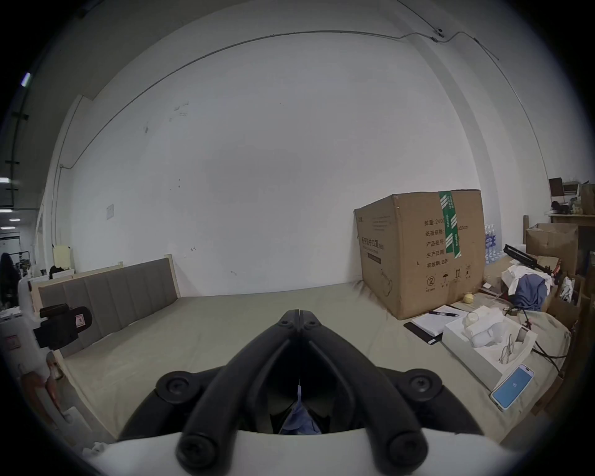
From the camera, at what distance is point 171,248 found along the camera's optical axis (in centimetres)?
129.4

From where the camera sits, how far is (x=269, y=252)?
122.4cm

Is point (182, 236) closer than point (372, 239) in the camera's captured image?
No

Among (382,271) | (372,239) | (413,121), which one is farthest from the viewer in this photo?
(413,121)

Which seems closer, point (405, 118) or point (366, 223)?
point (366, 223)

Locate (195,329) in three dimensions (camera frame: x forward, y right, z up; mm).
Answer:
(705, -504, -450)

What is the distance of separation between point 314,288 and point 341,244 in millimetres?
354

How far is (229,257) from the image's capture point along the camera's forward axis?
1.25 m

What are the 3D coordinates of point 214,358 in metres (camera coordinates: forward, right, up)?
(0.486, -0.291, -0.425)

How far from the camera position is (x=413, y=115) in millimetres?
1059

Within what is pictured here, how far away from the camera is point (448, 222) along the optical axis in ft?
1.77

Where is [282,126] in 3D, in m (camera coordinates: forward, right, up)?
(1.164, -0.112, 0.850)

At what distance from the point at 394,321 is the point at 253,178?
1.21 metres

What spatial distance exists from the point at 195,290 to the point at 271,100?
1.72m

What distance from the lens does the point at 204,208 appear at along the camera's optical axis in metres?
1.25

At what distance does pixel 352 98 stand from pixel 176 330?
1.98m

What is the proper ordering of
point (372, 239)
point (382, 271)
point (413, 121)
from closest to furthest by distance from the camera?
point (382, 271), point (372, 239), point (413, 121)

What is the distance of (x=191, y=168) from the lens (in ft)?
4.07

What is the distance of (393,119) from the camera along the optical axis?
1.08 metres

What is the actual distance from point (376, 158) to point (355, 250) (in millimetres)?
688

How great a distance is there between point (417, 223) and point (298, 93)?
1.35 m

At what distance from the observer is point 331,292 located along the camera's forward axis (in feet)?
3.39

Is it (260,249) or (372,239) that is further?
(260,249)
